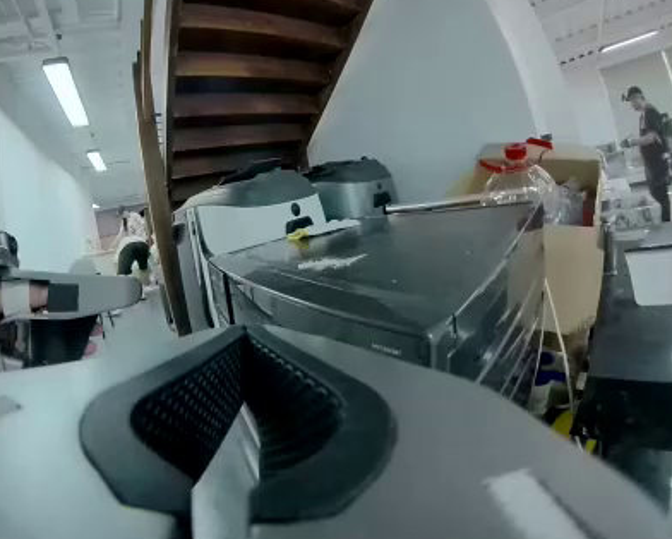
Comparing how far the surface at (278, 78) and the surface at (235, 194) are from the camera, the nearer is the surface at (235, 194).
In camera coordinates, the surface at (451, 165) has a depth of 1.35 meters.
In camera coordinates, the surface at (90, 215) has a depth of 2.84 meters.
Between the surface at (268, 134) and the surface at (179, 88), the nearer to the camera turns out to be the surface at (179, 88).
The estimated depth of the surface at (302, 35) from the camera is 1.12 meters.
